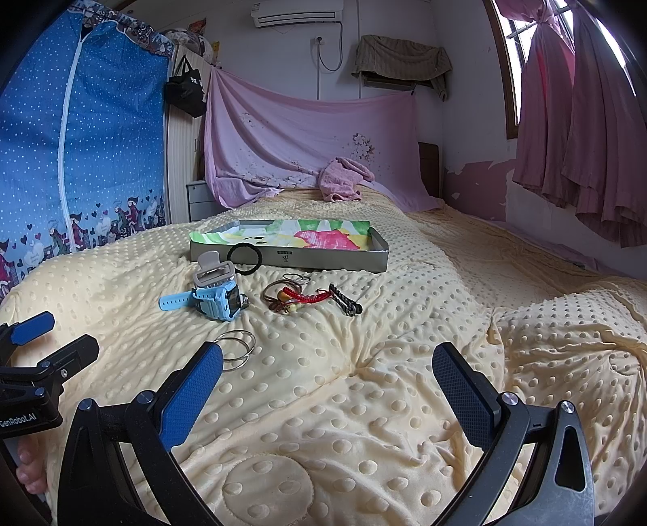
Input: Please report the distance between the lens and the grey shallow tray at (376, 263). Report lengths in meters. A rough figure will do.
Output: Estimated at 0.39 meters.
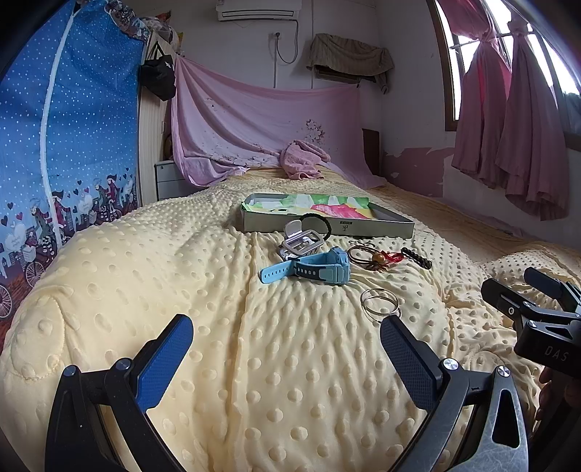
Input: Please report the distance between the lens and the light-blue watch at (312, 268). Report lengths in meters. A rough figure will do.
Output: Estimated at 0.27 meters.
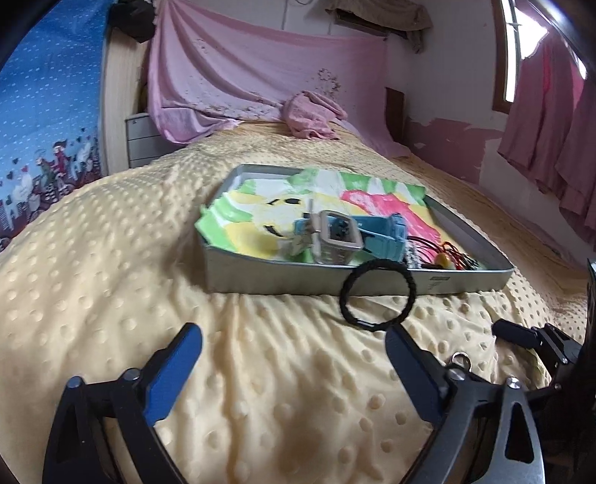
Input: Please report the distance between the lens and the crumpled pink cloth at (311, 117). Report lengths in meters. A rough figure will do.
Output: Estimated at 1.09 meters.
